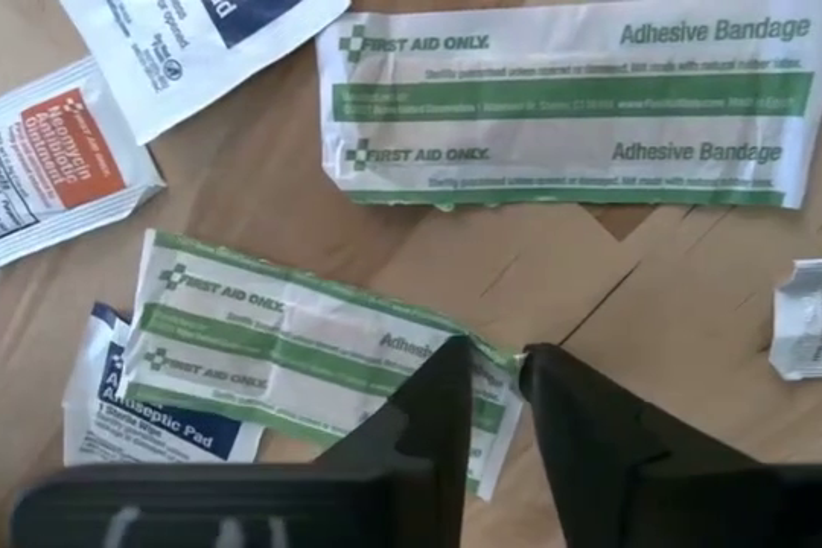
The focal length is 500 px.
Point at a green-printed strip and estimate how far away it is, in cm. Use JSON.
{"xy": [754, 93], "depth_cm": 6.4}
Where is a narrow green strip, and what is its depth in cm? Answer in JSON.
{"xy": [507, 195], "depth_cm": 7.0}
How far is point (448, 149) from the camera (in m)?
0.071
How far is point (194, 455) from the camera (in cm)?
10.7
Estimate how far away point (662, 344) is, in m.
0.074
